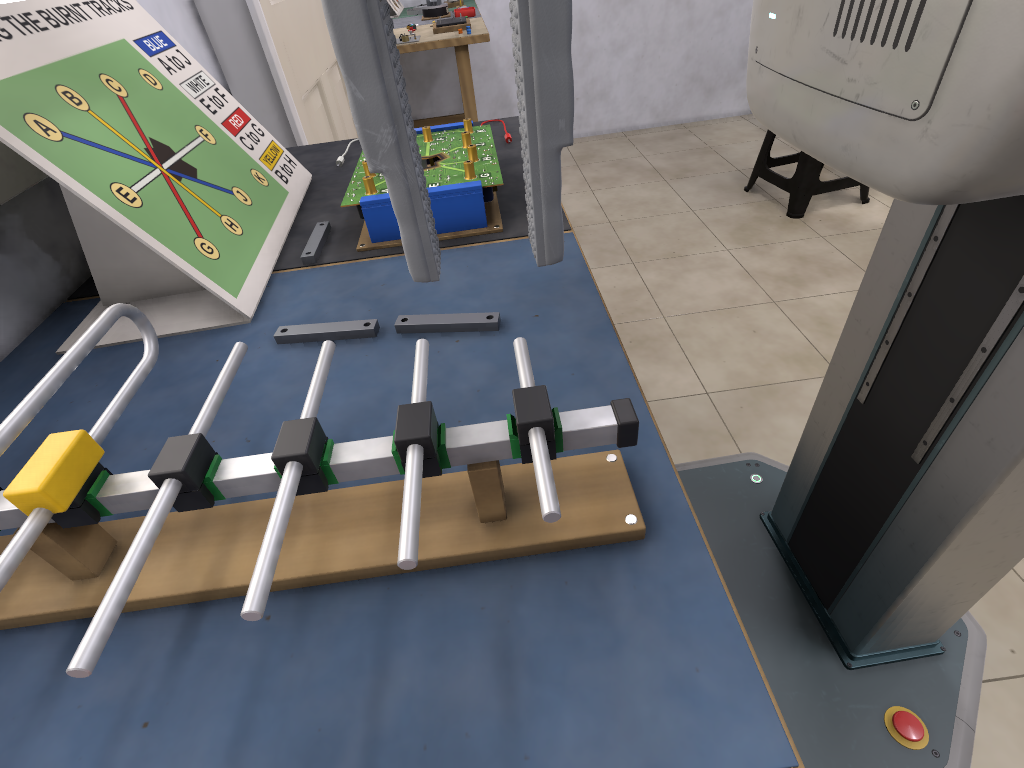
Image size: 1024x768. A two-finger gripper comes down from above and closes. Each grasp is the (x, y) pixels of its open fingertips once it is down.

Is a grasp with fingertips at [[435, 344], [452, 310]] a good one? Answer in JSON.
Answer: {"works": true}

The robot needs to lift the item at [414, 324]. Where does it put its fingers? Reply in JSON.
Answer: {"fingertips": [[440, 311], [454, 341]]}

